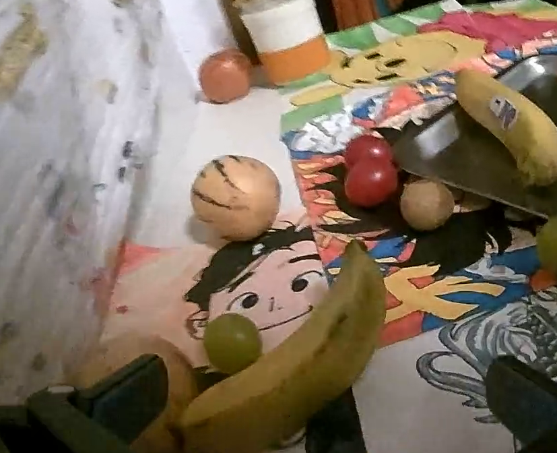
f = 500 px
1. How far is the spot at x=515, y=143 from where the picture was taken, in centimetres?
26.4 centimetres
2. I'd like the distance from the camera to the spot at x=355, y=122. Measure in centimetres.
40.5 centimetres
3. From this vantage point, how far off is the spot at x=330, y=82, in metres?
0.522 metres
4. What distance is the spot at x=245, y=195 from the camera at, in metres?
0.286 metres
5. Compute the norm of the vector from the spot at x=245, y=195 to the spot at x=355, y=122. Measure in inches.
6.3 inches
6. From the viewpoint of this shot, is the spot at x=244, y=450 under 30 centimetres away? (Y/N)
Y
